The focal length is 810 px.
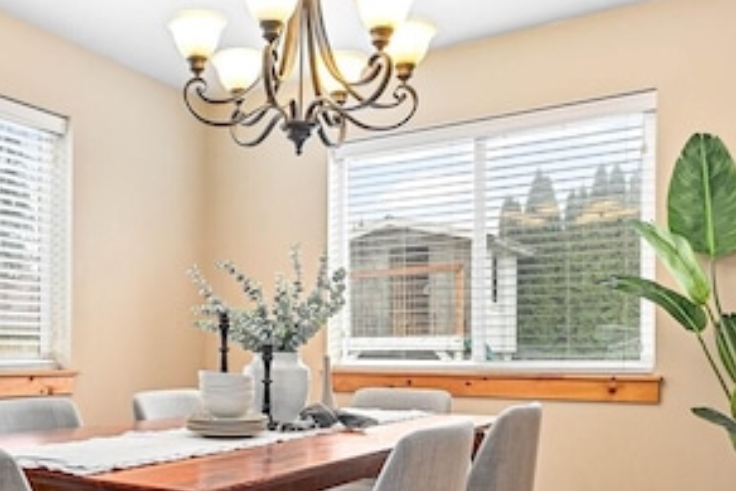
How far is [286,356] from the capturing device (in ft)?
8.20

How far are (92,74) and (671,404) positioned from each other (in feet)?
9.78

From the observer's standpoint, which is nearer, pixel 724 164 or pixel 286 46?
pixel 286 46

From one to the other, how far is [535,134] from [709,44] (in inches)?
28.5

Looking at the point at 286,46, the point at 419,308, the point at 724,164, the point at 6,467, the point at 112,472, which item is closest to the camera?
the point at 6,467

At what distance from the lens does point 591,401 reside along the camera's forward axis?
3.65 metres

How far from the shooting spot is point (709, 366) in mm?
3501

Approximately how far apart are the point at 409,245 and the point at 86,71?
179 centimetres

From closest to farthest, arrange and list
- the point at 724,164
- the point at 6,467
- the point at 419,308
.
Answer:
the point at 6,467
the point at 724,164
the point at 419,308

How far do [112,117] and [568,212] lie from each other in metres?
2.20

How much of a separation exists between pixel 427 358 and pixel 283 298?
177cm

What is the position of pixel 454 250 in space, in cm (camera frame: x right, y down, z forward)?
(39, 4, 407)

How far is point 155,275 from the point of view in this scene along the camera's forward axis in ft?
13.8

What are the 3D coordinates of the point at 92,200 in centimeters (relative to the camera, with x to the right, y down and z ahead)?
(-134, -23, 382)

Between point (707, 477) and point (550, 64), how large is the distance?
73.8 inches

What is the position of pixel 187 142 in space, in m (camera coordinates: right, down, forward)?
(-1.03, -0.58, 4.56)

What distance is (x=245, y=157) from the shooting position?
14.9 feet

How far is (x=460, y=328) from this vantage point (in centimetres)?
401

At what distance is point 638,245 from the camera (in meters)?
3.71

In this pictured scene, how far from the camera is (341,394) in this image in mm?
4124

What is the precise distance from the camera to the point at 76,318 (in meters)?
3.67

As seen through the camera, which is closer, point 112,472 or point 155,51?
point 112,472
